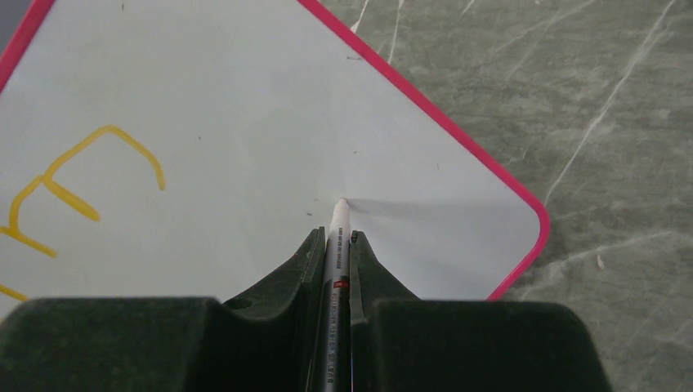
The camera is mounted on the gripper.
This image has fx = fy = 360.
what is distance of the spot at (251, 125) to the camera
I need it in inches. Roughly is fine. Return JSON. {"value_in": 7}
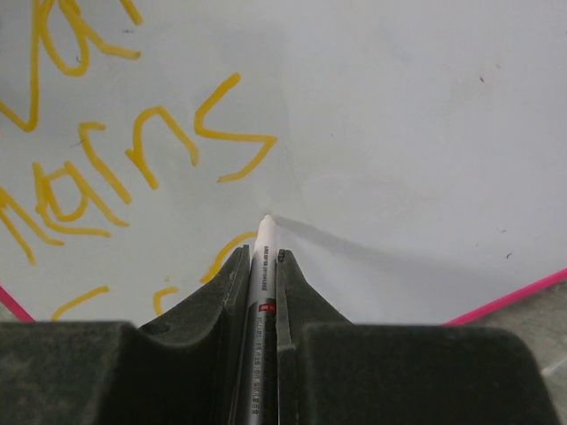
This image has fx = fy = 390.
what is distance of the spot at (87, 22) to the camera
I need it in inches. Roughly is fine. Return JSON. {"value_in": 6}
